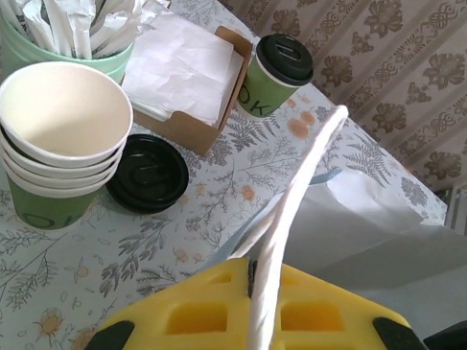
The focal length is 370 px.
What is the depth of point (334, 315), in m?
0.069
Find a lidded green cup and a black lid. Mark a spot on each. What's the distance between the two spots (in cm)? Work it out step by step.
Lidded green cup: at (277, 74), depth ≈ 49.5 cm
Black lid: at (147, 173), depth ≈ 41.9 cm
Difference in the image plane ≈ 19.7 cm
Depth difference = 49.5 - 41.9 = 7.6 cm
Total distance = sqrt(difference in the image plane^2 + depth difference^2) = sqrt(19.7^2 + 7.6^2) = 21.1 cm
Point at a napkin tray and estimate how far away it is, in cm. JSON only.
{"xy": [189, 79], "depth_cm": 50.7}
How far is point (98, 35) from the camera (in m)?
0.276
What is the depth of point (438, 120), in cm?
69.8
